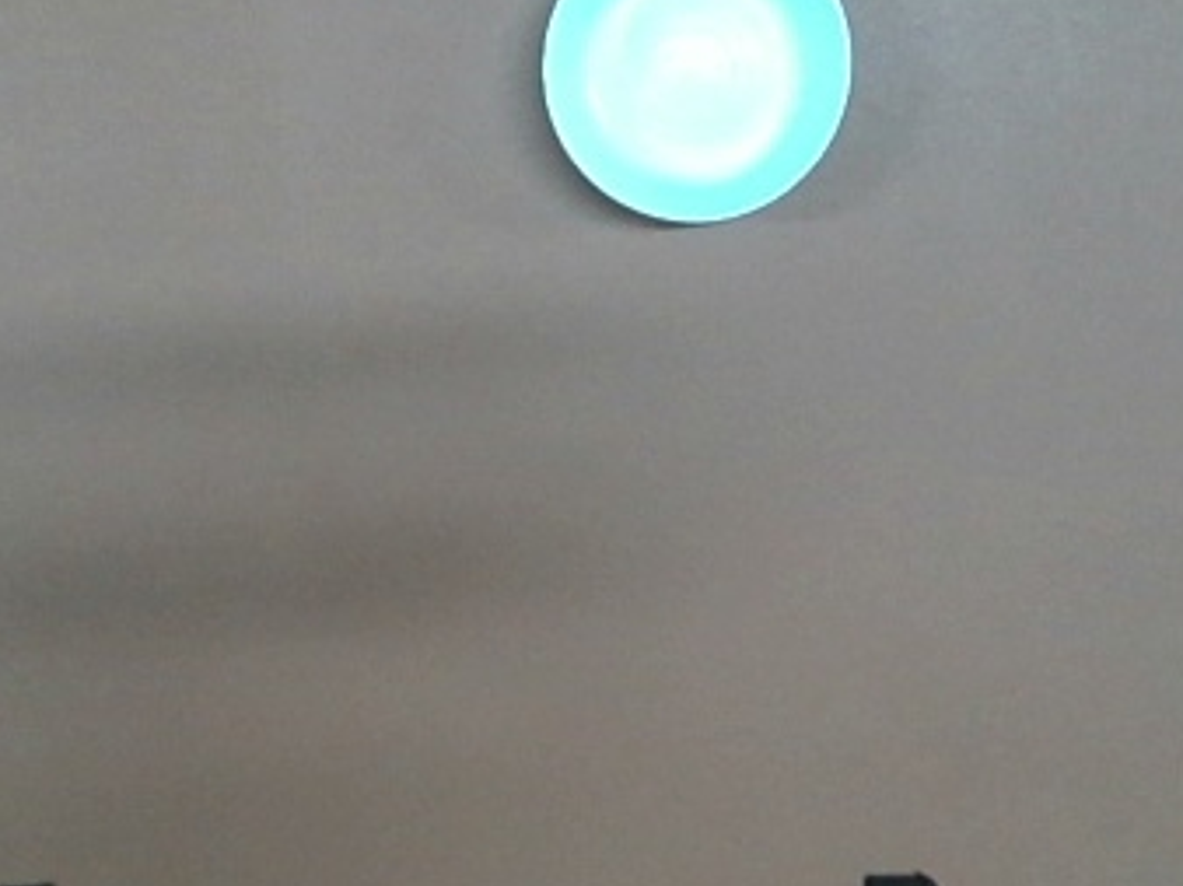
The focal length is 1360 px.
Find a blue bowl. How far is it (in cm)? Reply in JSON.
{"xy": [694, 61], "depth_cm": 56.5}
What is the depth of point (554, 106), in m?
0.551
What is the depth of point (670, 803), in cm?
62.8
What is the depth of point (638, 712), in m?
0.621
